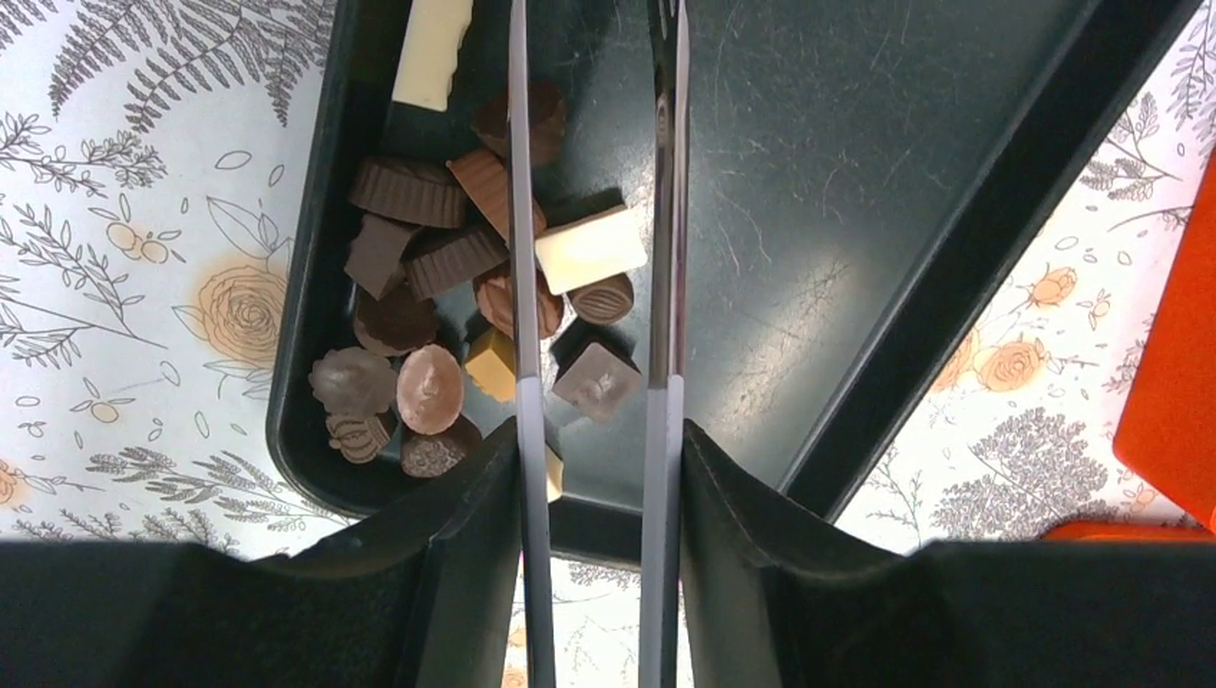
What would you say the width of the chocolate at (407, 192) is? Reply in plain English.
The chocolate at (407, 192) measures 1.9 cm across.
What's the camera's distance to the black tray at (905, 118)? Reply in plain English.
The black tray at (905, 118) lies at roughly 21.9 cm from the camera.
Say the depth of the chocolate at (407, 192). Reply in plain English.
Measured from the camera, the chocolate at (407, 192) is 19.1 cm away.
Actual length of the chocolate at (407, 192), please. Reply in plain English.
The physical length of the chocolate at (407, 192) comes to roughly 3.3 cm.
